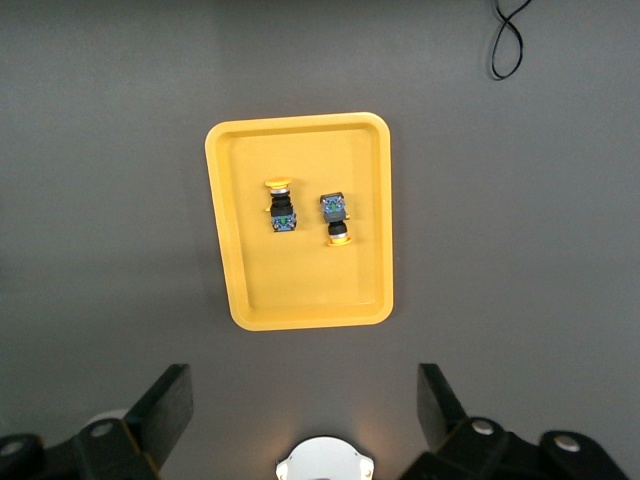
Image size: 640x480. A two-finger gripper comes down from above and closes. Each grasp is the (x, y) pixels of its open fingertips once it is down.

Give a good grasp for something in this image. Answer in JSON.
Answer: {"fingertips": [[265, 205], [299, 201]]}

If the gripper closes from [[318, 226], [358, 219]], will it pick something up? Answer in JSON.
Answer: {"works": true}

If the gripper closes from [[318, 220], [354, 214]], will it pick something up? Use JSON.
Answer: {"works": true}

